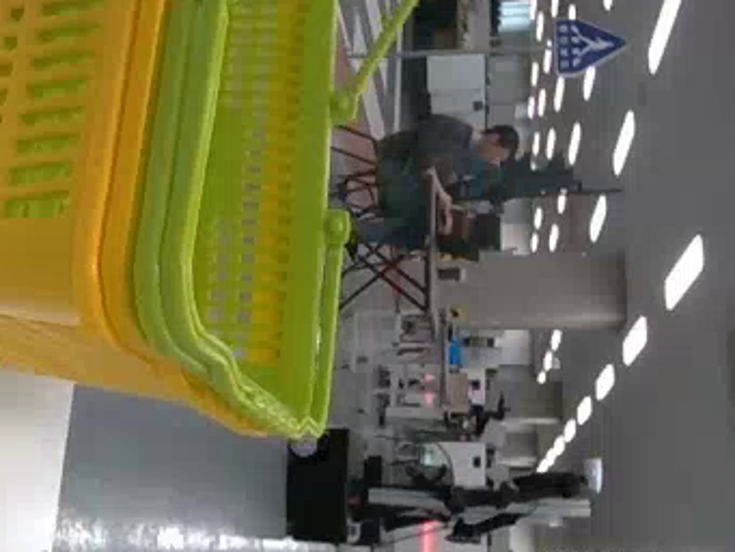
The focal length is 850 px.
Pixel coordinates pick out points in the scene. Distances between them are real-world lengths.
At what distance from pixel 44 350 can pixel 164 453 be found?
2.444 metres

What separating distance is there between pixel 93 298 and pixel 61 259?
2.1cm

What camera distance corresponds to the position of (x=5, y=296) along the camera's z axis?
0.287 m

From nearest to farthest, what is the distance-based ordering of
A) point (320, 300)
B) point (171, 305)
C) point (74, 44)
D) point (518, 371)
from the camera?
point (171, 305)
point (74, 44)
point (320, 300)
point (518, 371)

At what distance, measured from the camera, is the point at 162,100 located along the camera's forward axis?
28.7cm

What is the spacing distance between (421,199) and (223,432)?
2.091 meters

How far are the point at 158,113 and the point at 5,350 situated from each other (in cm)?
19.6

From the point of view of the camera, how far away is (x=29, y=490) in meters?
0.562

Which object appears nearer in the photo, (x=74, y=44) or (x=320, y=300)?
(x=74, y=44)

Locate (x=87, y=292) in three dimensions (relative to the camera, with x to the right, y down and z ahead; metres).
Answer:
(-0.089, 0.005, 0.264)

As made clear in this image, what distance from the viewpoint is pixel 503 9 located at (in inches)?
319.30

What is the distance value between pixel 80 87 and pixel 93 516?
2125 mm

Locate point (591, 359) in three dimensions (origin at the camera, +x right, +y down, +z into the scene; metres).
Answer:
(2.258, 0.851, 8.858)

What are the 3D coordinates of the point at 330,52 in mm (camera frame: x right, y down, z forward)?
(-25, -149, 570)

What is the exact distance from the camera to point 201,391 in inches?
13.30

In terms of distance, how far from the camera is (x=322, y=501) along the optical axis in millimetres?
4365

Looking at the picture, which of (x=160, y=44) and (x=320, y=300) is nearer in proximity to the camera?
(x=160, y=44)

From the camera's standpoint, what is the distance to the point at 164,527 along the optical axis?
2705 millimetres

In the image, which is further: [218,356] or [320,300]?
[320,300]

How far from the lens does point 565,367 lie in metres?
8.781

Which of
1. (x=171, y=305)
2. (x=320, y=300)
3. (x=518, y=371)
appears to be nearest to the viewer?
(x=171, y=305)

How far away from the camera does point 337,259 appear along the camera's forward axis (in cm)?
53.8

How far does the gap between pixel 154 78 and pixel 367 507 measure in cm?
443.8
